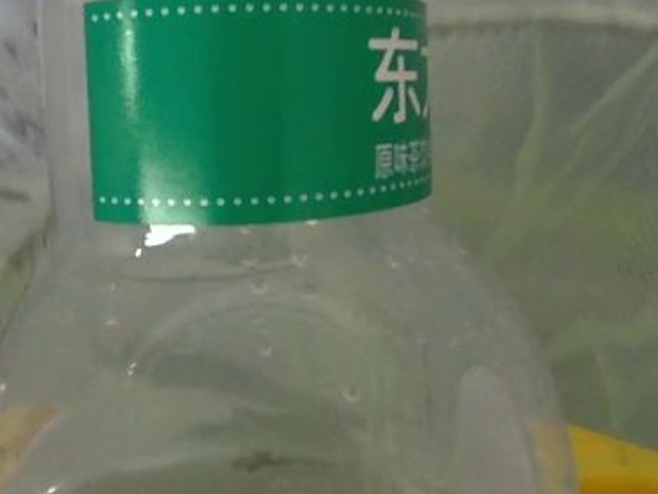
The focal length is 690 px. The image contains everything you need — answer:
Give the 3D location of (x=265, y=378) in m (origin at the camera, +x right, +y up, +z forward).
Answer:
(-0.006, -0.012, 0.065)

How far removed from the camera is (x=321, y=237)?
7.0 centimetres

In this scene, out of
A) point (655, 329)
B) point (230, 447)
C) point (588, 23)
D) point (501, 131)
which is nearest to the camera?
point (230, 447)

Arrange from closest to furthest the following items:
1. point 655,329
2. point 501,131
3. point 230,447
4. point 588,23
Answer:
1. point 230,447
2. point 588,23
3. point 501,131
4. point 655,329

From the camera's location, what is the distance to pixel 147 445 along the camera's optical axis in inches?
2.39

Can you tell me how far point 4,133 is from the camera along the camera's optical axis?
0.481m

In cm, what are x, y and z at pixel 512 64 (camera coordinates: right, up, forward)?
(4.6, 4.6, 17.5)

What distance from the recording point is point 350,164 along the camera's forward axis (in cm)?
7.1

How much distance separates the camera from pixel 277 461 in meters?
0.062

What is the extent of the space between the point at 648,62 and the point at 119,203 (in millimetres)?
146

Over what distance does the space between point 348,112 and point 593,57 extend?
4.86 inches

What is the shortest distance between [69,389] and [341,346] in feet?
0.087

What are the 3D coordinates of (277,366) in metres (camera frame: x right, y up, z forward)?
(-0.005, -0.011, 0.065)

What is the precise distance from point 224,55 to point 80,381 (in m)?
0.035

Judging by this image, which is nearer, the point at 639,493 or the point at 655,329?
the point at 639,493

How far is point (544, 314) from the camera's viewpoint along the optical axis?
0.274m

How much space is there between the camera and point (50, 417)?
6.5 cm

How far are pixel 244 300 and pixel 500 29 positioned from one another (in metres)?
0.126

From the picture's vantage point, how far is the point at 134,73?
67 mm

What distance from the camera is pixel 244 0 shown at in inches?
2.58

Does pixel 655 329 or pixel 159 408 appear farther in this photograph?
pixel 655 329

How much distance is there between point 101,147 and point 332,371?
0.033 meters
